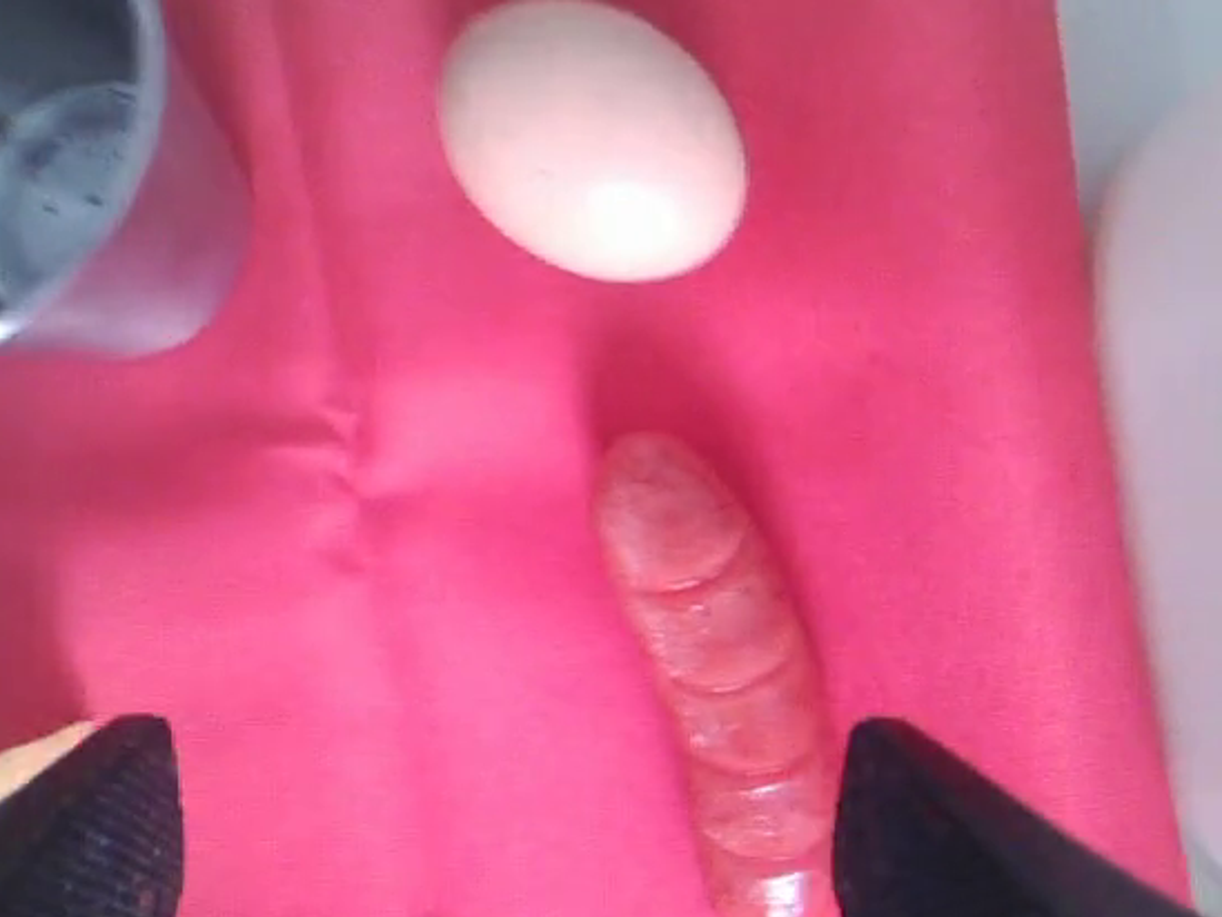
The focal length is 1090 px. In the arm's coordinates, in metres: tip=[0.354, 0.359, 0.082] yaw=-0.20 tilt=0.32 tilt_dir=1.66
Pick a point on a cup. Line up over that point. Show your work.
Cup: at (16, 172)
Going straight down, the gripper lands at: (549, 644)
Error right in the image ≈ -0.109 m
Error up in the image ≈ 0.090 m
Image right, in the arm's axes = (cos(yaw), sin(yaw)) = (cos(-0.20), sin(-0.20)) = (0.980, -0.199)
Image up, in the arm's axes = (-sin(yaw), cos(yaw)) = (0.199, 0.980)
Move = error right * image right + error up * image up = -0.109 * (0.980, -0.199) + 0.090 * (0.199, 0.980) = (-0.089, 0.110) m
Target = tip + move = (0.354, 0.359) + (-0.089, 0.110) = (0.265, 0.469) m
Length of the move = sqrt((-0.089)^2 + 0.110^2) = 0.141 m
Lined up before moving (within 0.02 m)? 0.141 >= 0.02, so no
